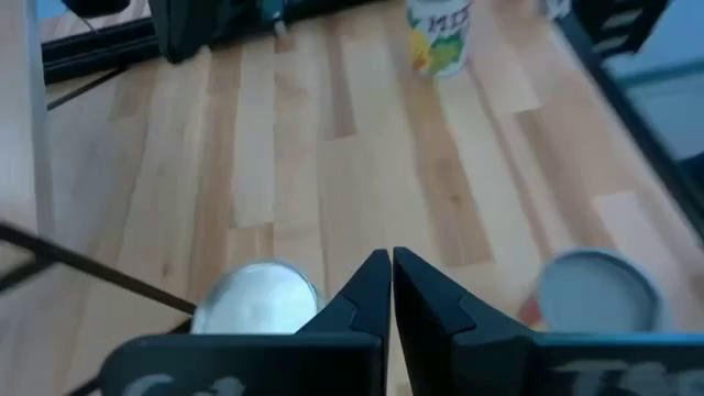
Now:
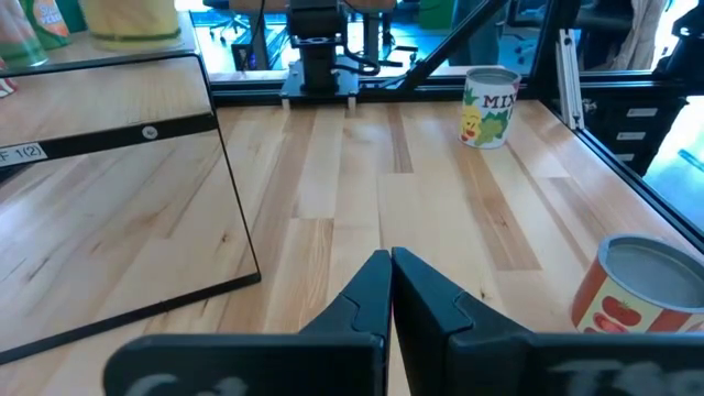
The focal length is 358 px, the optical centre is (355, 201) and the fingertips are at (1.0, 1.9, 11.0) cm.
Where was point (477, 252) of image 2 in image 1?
[426, 246]
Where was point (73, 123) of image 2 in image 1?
out of view
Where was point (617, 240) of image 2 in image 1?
[571, 254]
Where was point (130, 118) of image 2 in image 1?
out of view
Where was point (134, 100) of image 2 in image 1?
out of view
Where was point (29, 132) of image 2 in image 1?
out of view
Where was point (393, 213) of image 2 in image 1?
[335, 203]
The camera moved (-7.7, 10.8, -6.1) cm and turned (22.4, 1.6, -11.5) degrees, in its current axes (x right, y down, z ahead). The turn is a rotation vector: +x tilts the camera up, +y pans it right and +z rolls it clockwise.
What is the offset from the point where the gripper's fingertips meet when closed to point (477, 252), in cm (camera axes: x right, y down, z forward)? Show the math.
In image 1: (426, 246)
Lens distortion: small
Corrected for the turn = (426, 246) rotated by (-22.4, -1.6, 11.5) degrees = (398, 418)
Shift in y = 418 - 252 = 166 px
Pixels from centre = 418 - 201 = 217 px
Depth = (focal length × move down - pixels from centre × move ahead) / shift = (358 × 10.8 - 217 × (-6.1)) / 166 = (3866.4 - (-1323.7)) / 166 = 5190.1 / 166 = 31.3 cm
Right of the camera = (x - centre x) × depth / focal length = (477 - 355) × 31.3 / 358 = 10.7 cm
Down from the camera = (y - centre y) × depth / focal length = (252 - 201) × 31.3 / 358 = 4.5 cm
Offset = (right, down, depth) - fingertips = (10.7, 4.5, 31.3) - (1.0, 1.9, 11.0) = (9.7, 2.6, 20.3) cm
Would closing now pinch that exact spot? no
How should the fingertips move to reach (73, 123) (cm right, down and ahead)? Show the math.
In image 1: out of view, so can't triangulate
Estimated depth ≈ 19.5 cm
Right of the camera ≈ -15.6 cm
Down from the camera ≈ -4.3 cm
Offset = (right, down, depth) - fingertips = (-15.6, -4.3, 19.5) - (1.0, 1.9, 11.0) = (-16.6, -6.2, 8.5) cm
Would closing now pinch that exact spot? no
